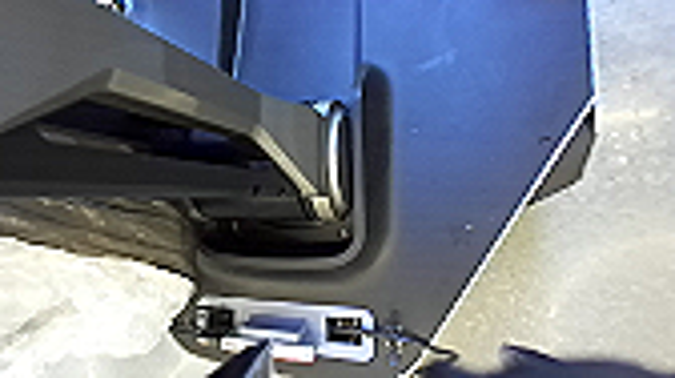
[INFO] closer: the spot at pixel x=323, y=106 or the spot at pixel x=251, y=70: the spot at pixel x=323, y=106
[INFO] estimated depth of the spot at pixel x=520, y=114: 13.8 in
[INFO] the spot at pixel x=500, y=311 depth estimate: 23.3 in
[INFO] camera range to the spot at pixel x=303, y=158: 11.5 in
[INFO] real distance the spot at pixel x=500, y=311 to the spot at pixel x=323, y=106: 18.5 in
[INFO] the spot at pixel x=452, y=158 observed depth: 14.2 in
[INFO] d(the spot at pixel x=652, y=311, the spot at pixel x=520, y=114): 16.3 in
